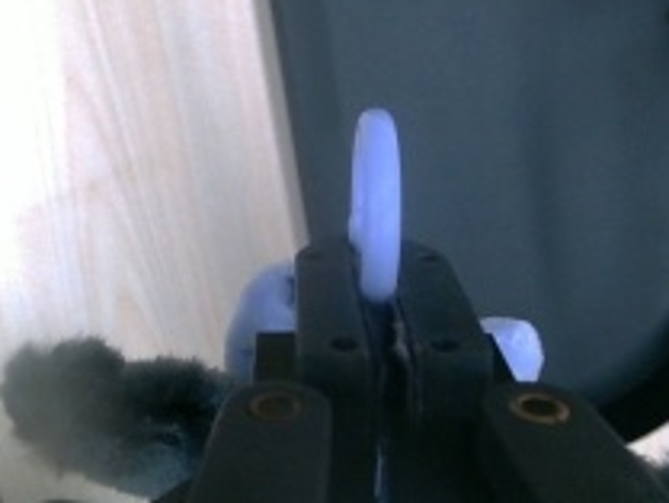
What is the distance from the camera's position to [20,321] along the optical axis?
26.9 cm

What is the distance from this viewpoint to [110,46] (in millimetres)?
247

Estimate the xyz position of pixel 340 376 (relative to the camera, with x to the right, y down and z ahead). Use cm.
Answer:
(0.1, 1.4, 7.9)

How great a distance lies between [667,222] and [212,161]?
169 millimetres

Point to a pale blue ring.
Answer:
(376, 197)

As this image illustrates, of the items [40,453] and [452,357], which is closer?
[452,357]

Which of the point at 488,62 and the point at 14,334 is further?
the point at 14,334

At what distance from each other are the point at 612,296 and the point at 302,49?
0.148 m

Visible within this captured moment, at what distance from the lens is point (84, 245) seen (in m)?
0.263

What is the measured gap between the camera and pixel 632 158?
0.257 m

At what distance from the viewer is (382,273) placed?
3.94 inches

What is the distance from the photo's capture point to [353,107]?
0.252 meters

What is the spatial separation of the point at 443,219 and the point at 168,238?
0.104m

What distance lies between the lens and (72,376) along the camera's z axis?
0.900 ft

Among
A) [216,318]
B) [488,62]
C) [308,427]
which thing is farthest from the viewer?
[216,318]

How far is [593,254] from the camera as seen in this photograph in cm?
26.4

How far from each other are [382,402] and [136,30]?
0.660 ft

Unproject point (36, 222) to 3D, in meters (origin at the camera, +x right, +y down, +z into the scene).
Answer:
(-0.114, -0.011, 0.260)
